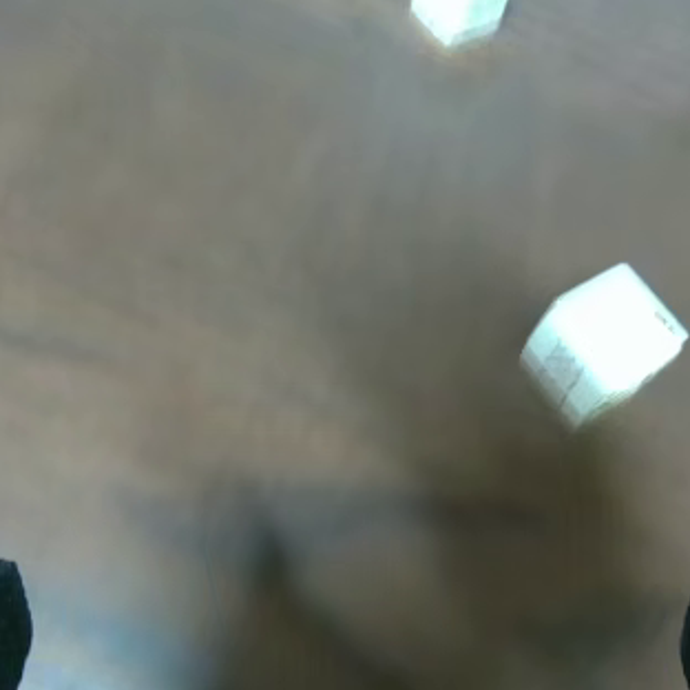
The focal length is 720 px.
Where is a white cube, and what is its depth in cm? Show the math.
Pixel: (607, 337)
Edges: (544, 390), (655, 295)
Span in the image = √((655 - 544)² + (390 - 295)²) = 146 px
Actual span ≈ 4.4 cm
Depth = focal length × actual span / span in the image = 720 × 4.4 / 146 = 21.7 cm
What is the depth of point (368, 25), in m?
0.31
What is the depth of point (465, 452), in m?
0.22
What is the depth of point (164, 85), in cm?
27.8
